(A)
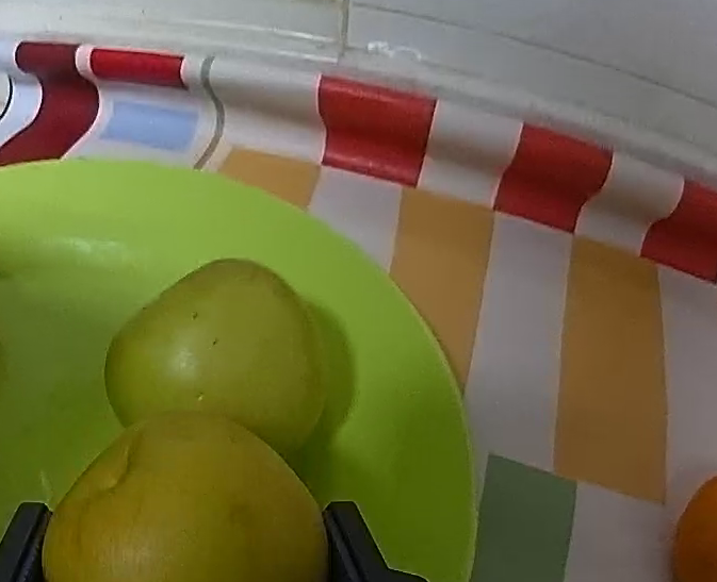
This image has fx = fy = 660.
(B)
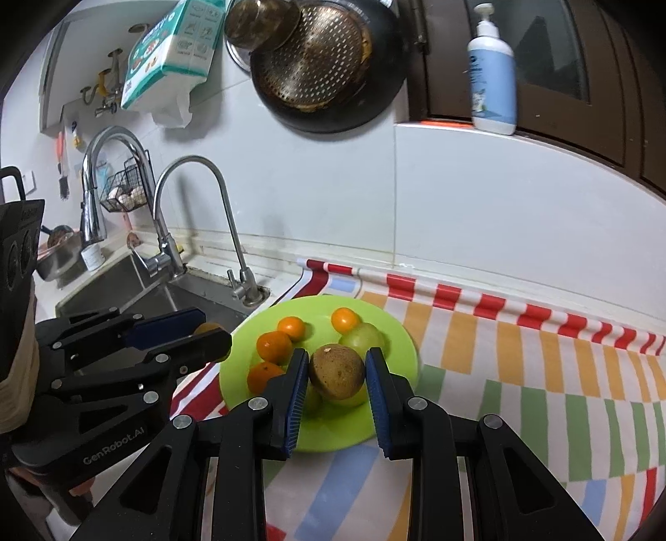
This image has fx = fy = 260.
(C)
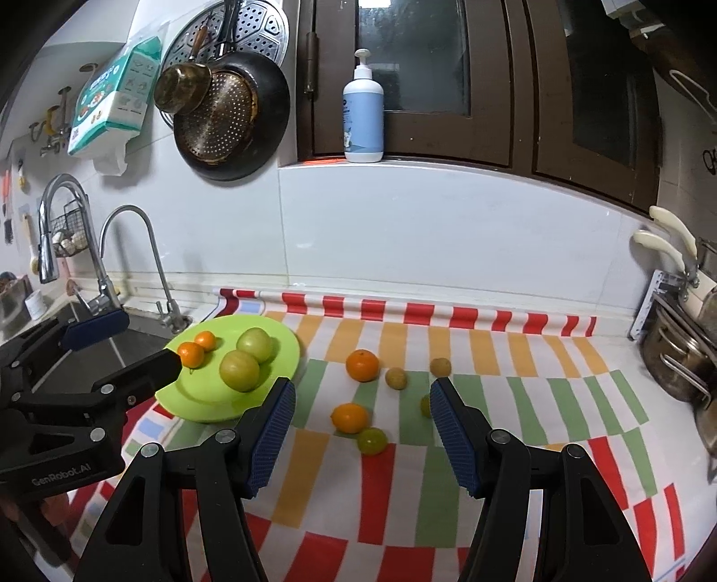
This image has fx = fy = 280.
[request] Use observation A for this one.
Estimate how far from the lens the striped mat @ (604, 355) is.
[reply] roughly 206 millimetres
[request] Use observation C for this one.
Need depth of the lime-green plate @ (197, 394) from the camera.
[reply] roughly 294 millimetres
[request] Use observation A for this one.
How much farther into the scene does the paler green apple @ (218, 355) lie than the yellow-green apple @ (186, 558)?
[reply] roughly 43 millimetres
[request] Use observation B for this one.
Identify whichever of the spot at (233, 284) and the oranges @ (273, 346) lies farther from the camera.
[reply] the spot at (233, 284)
